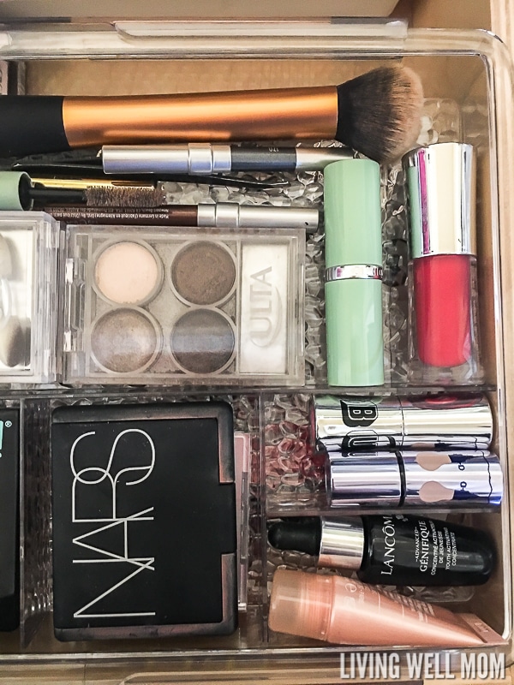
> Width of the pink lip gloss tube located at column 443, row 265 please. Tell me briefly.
roughly 21 millimetres
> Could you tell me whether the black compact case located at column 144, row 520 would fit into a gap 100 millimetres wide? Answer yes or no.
yes
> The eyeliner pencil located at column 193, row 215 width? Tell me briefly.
Around 7 millimetres across.
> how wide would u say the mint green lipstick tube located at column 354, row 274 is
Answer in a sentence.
It measures about 18 millimetres.
